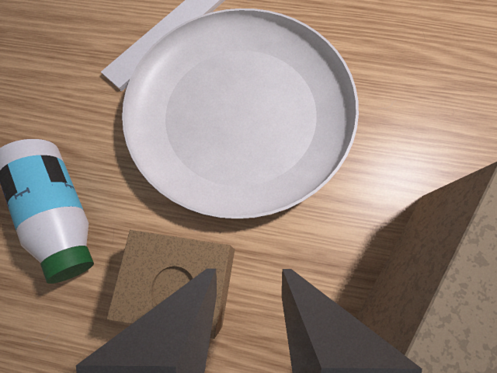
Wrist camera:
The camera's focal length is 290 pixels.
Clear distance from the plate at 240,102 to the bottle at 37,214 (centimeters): 5
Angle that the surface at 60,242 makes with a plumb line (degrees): 53
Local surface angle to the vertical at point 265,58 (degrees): 90
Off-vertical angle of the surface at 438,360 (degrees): 90
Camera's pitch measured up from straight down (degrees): 16
